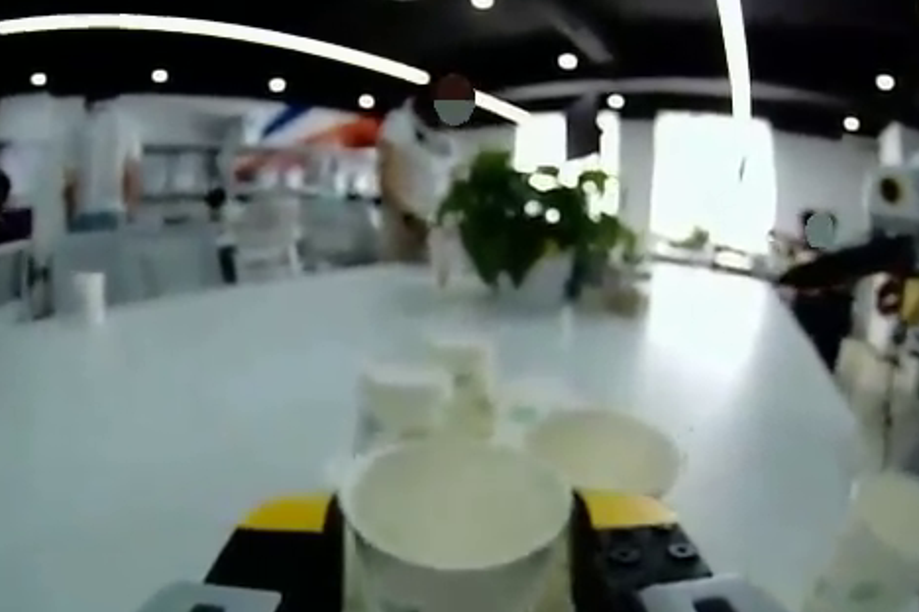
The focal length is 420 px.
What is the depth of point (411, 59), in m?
4.344
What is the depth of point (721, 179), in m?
4.227
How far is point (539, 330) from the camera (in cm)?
64.5
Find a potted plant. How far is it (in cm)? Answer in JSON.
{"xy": [531, 230], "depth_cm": 71.6}
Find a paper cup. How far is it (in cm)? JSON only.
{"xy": [456, 520], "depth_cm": 10.2}
